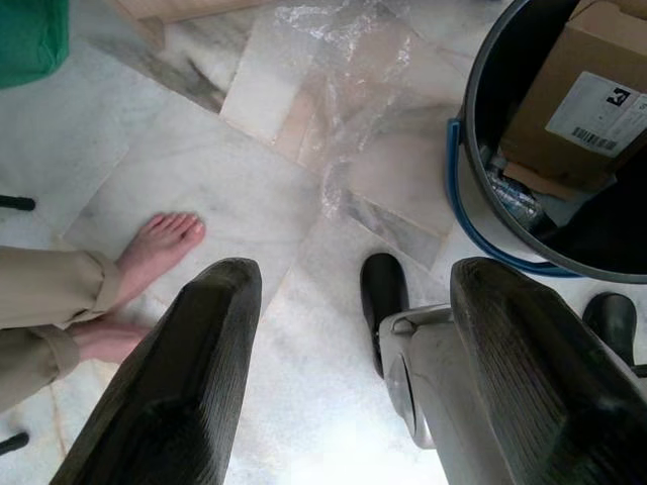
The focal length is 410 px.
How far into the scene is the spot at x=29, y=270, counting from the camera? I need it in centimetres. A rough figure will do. 45 centimetres
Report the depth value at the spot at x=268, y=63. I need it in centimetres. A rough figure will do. 67 centimetres
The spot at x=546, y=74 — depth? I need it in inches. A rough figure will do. 18 inches
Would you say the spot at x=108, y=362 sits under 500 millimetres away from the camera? Nope
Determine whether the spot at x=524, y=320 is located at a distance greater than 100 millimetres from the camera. Nope
